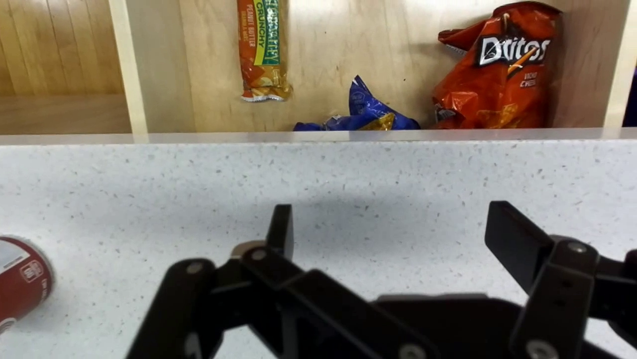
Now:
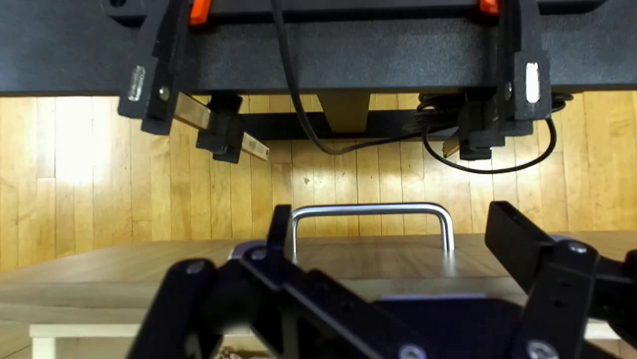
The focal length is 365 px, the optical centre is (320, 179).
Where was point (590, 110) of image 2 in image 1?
out of view
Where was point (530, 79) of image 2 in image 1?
out of view
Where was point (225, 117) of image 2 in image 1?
out of view
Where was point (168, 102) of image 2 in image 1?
out of view
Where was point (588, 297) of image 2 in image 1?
on the gripper
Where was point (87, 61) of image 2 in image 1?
out of view
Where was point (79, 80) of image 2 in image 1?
out of view
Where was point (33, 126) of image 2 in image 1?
out of view
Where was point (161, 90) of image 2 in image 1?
out of view
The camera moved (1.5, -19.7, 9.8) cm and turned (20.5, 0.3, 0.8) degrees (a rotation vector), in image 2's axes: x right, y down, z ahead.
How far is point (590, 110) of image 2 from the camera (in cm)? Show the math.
In image 1: out of view, so can't triangulate
Depth ≈ 98.0 cm
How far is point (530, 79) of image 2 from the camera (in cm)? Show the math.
In image 1: out of view, so can't triangulate
Depth ≈ 16.6 cm
